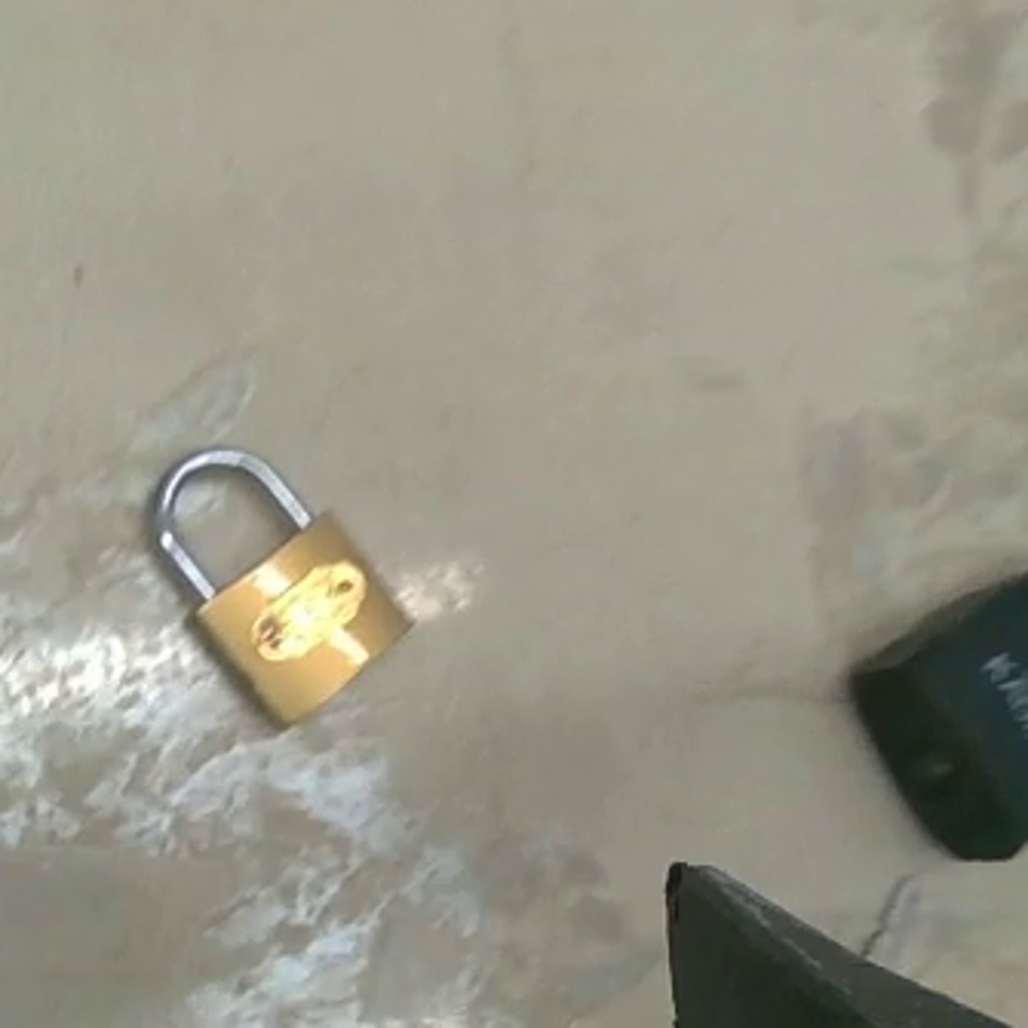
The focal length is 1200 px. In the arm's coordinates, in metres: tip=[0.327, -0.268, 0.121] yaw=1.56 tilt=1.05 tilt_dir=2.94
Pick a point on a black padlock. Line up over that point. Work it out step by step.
Black padlock: at (989, 731)
Where the gripper would land: (179, 896)
Gap right in the image ≈ 0.189 m
Gap up in the image ≈ 0.040 m
Image right, in the arm's axes = (cos(yaw), sin(yaw)) = (cos(1.56), sin(1.56)) = (0.011, 1.000)
Image up, in the arm's axes = (-sin(yaw), cos(yaw)) = (-1.000, 0.011)
Move = gap right · image right + gap up · image up = 0.189 · (0.011, 1.000) + 0.040 · (-1.000, 0.011) = (-0.038, 0.189) m
Goal = tip + move = (0.327, -0.268) + (-0.038, 0.189) = (0.289, -0.079) m
Length of the move = √((-0.038)² + 0.189²) = 0.193 m
Lined up already (within 0.02 m)? 0.193 ≥ 0.02, so no
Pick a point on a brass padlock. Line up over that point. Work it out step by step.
Brass padlock: at (283, 606)
Where the gripper would land: (179, 896)
Gap right in the image ≈ 0.017 m
Gap up in the image ≈ 0.059 m
Image right, in the arm's axes = (cos(yaw), sin(yaw)) = (cos(1.56), sin(1.56)) = (0.011, 1.000)
Image up, in the arm's axes = (-sin(yaw), cos(yaw)) = (-1.000, 0.011)
Move = gap right · image right + gap up · image up = 0.017 · (0.011, 1.000) + 0.059 · (-1.000, 0.011) = (-0.059, 0.018) m
Goal = tip + move = (0.327, -0.268) + (-0.059, 0.018) = (0.268, -0.250) m
Length of the move = √((-0.059)² + 0.018²) = 0.062 m
Lined up already (within 0.02 m)? 0.062 ≥ 0.02, so no
